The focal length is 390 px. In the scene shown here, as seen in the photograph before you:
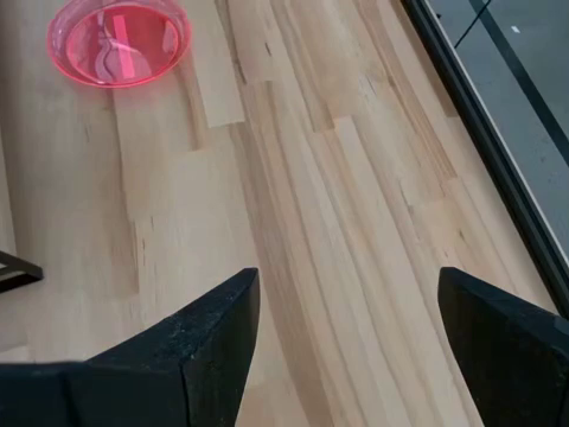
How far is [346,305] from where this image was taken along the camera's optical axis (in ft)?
1.170

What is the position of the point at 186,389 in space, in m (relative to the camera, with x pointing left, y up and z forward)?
(0.015, -0.027, 0.060)

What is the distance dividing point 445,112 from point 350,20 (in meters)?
0.179

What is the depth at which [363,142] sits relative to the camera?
42.9 cm

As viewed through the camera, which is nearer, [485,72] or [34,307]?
[34,307]

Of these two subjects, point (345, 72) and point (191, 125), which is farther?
point (345, 72)

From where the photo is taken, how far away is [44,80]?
445 mm

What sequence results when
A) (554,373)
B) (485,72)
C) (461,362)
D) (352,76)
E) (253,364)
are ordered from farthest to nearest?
(485,72), (352,76), (253,364), (461,362), (554,373)

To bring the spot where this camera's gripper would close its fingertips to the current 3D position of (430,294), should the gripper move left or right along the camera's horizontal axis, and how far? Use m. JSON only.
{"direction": "right", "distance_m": 0.123}

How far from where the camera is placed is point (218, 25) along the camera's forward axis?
1.607ft

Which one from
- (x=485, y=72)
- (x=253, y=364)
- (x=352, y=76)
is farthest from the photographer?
(x=485, y=72)

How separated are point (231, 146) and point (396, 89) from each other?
21.4cm

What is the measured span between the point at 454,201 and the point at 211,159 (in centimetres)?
26.5

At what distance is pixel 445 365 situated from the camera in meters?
0.337

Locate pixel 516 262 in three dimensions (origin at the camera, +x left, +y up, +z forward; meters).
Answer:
(-0.241, -0.051, 0.379)

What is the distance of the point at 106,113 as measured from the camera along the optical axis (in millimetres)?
431

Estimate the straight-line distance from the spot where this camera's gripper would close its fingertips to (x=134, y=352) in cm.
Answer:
6.3

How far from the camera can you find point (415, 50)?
0.489 meters

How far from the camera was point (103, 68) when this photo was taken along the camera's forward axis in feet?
1.490

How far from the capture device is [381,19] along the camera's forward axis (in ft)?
1.668

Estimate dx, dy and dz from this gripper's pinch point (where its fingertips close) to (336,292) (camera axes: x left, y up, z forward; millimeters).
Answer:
(-30, -56, 254)

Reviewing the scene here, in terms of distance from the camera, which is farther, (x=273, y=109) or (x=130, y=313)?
(x=273, y=109)

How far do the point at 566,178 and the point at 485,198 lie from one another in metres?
1.316

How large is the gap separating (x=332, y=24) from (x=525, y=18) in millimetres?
1765

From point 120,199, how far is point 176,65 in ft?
0.583

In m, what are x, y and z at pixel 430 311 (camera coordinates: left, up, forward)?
(-0.141, -0.094, 0.357)

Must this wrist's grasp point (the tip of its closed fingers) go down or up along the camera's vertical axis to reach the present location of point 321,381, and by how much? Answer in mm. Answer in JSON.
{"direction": "down", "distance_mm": 126}
